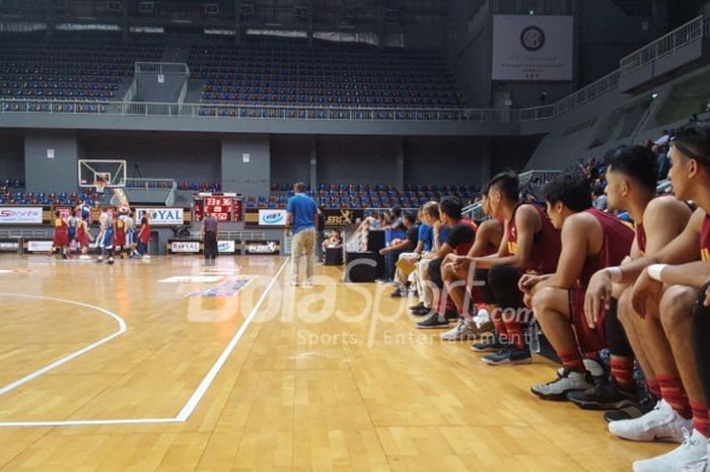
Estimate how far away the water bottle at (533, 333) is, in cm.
413.1
